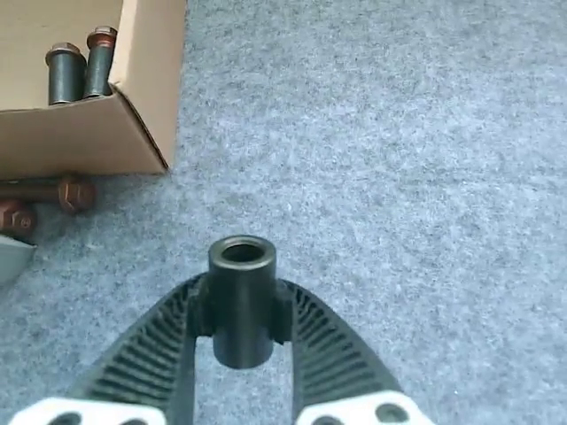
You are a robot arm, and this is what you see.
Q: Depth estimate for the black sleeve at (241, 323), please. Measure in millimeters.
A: About 111 millimeters
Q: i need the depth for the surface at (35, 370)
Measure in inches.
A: About 6.8 inches
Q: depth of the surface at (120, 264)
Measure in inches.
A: About 7.5 inches
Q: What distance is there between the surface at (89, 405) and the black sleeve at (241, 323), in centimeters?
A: About 4.5 centimeters
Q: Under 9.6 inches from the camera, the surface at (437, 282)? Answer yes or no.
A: Yes
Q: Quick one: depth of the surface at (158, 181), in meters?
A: About 0.205 meters
